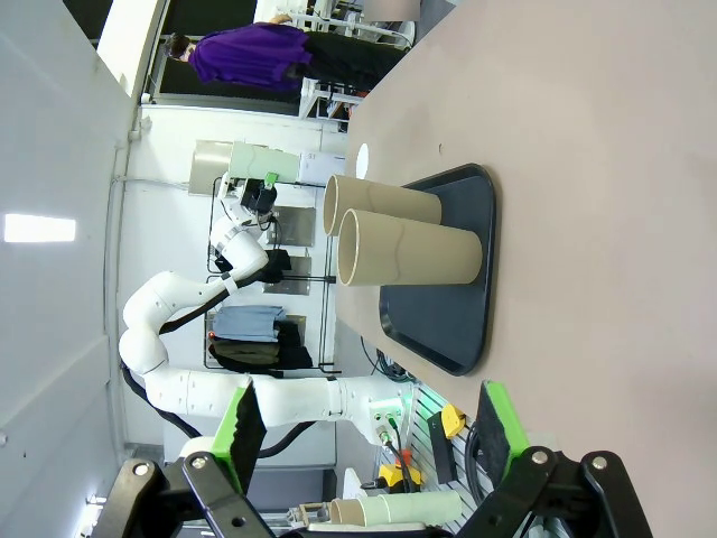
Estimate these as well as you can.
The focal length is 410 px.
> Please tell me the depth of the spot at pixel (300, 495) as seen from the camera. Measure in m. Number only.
4.658
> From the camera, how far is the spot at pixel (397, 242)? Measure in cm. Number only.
42.7
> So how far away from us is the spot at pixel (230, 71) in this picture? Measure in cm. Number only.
214.2
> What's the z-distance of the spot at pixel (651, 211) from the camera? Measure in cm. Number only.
24.7
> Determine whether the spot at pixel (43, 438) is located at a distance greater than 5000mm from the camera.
No.
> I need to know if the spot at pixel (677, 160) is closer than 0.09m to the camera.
No.
